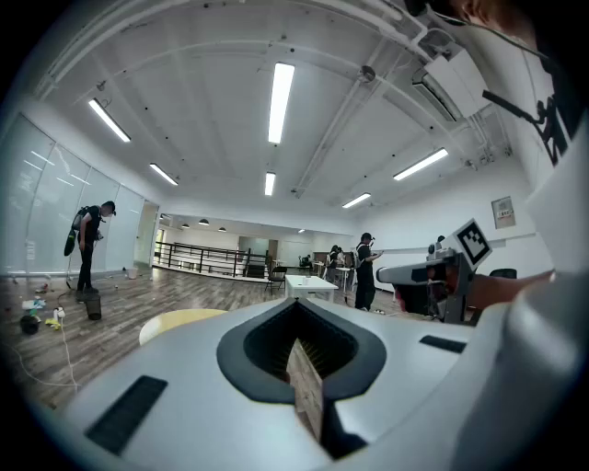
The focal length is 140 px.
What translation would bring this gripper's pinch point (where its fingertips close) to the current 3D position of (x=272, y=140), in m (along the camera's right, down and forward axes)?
(-0.351, -1.477, 1.773)

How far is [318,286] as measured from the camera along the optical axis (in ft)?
5.64

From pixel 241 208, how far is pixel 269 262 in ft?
7.44

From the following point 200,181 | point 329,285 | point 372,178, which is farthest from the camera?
point 200,181

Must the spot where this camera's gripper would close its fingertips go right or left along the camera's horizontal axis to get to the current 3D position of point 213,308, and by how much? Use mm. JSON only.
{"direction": "left", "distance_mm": 1447}

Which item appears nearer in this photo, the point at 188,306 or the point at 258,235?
the point at 188,306

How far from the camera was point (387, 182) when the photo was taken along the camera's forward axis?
350.6 centimetres

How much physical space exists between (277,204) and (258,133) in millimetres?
2788

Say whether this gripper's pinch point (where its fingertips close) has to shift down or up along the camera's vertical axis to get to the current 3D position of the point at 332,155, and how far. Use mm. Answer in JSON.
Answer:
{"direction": "up", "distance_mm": 1909}

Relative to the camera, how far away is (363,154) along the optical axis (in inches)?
108.83

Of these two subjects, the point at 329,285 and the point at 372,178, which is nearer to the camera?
the point at 329,285

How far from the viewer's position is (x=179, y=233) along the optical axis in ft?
16.14

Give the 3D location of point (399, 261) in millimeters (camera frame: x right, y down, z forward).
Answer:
(3356, 922, 3810)

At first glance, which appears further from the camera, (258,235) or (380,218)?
(258,235)

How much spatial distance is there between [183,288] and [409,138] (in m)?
5.91

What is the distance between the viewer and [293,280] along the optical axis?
204.1 cm

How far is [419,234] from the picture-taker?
10.666ft

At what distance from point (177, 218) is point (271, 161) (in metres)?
4.79

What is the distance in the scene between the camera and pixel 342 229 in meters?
5.74

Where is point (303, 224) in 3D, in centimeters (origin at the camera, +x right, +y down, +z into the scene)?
(30.7, -35.5, 536.4)

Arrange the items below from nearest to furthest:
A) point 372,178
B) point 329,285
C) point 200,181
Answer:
point 329,285 → point 372,178 → point 200,181

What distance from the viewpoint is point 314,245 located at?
5910 mm

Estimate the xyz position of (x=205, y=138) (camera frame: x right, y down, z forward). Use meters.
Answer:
(-2.223, -2.356, 2.702)

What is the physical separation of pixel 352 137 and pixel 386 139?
71.5cm

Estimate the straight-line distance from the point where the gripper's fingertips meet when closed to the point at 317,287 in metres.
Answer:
1.70

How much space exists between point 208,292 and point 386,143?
16.946 feet

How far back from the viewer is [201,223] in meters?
5.04
